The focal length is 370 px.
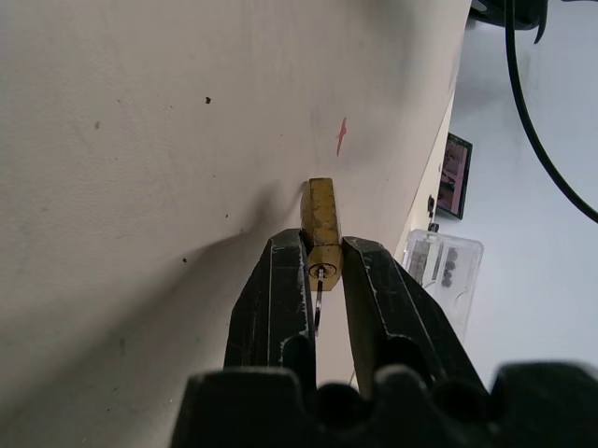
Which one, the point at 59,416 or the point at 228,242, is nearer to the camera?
the point at 59,416

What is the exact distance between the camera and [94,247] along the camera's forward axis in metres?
0.06

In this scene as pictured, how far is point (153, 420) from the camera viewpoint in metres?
0.09

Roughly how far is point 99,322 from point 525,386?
2.78 inches

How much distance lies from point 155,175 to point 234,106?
2.8cm

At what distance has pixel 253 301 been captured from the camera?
8.2 centimetres

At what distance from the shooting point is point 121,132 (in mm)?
62

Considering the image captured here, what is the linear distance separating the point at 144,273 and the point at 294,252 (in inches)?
1.47

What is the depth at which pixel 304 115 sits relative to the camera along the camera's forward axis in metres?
0.12

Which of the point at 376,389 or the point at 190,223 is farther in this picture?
the point at 190,223

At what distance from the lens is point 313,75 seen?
121 millimetres

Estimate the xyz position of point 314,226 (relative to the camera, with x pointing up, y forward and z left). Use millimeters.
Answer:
(-1, 108, -6)

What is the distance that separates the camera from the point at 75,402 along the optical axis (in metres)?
0.07

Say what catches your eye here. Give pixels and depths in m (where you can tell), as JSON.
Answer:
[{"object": "key", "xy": [319, 297]}, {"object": "padlock", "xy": [320, 224], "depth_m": 0.108}]

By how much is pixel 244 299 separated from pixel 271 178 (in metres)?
0.04

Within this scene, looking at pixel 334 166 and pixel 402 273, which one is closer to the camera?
pixel 402 273

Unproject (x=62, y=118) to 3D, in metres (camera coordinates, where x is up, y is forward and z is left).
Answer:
(0.015, 0.053, 0.034)

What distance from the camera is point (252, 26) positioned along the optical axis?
0.293 ft
